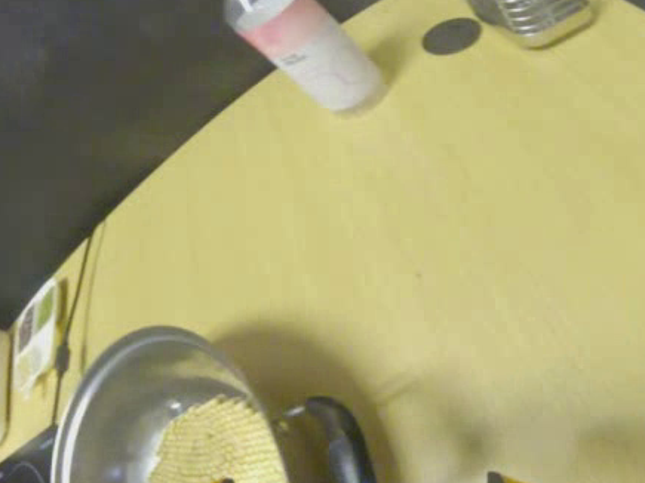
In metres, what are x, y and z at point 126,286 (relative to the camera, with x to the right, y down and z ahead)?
(-0.212, 0.050, 0.481)

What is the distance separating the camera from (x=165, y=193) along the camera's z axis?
0.52 metres

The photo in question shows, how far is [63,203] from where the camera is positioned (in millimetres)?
546

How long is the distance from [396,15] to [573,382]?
1.335 ft

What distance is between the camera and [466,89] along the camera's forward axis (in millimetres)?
322

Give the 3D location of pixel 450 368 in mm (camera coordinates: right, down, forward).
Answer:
(66, 74, 232)

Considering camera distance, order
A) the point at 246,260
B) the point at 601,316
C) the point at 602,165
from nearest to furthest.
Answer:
1. the point at 601,316
2. the point at 602,165
3. the point at 246,260

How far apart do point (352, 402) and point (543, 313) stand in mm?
122

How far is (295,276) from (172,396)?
0.460 feet

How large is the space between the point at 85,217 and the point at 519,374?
56.6 cm

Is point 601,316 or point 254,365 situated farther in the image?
point 254,365

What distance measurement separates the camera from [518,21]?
0.28m

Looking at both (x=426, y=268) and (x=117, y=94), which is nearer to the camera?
(x=426, y=268)

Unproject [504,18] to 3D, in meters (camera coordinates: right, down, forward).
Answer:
(0.123, -0.183, 0.285)

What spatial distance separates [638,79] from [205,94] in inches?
16.56

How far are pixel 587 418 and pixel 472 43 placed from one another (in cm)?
31.9

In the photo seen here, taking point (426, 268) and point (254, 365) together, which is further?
point (254, 365)

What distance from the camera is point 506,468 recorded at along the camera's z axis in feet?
0.62

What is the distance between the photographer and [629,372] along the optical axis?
0.17m

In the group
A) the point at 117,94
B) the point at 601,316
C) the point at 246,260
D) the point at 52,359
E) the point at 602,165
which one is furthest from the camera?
the point at 52,359

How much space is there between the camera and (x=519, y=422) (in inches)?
7.71

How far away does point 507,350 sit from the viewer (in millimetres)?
218

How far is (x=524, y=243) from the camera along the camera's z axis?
9.47 inches
